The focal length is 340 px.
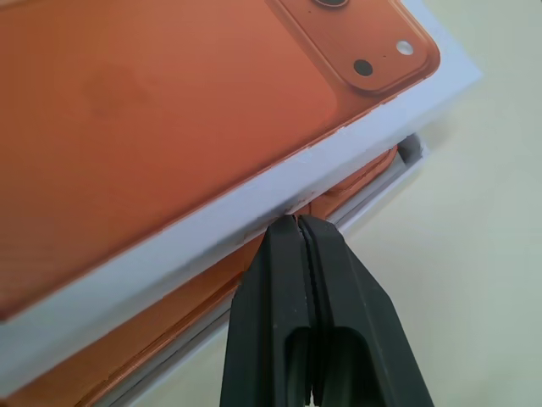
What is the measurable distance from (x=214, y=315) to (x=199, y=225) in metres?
0.043

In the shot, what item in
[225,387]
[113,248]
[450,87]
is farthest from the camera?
[450,87]

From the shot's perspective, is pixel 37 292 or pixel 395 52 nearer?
pixel 37 292

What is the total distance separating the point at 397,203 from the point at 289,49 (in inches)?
3.26

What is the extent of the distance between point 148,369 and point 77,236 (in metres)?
0.052

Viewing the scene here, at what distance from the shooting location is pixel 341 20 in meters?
0.112

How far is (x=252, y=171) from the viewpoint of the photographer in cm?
8.9

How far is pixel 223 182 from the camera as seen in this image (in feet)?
0.285

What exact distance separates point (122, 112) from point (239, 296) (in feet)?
0.188

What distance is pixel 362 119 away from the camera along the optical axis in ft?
0.318

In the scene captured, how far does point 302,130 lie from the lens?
0.313ft

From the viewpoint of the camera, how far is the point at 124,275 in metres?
0.073

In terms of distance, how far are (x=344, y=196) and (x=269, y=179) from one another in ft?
0.166

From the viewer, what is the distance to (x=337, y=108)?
10.0cm

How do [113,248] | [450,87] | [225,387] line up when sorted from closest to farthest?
1. [225,387]
2. [113,248]
3. [450,87]

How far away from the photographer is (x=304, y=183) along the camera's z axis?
88 mm

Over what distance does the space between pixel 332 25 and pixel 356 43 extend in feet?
0.033

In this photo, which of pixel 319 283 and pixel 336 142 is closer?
pixel 319 283

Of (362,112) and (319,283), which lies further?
(362,112)

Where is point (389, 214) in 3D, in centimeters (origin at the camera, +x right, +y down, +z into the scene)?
(5.4, 0.5, 14.6)

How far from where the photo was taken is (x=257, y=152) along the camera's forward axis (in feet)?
0.299

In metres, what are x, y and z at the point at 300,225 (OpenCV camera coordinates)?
(0.008, 0.005, 0.084)

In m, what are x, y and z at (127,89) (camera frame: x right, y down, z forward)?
(-0.037, -0.031, 0.089)
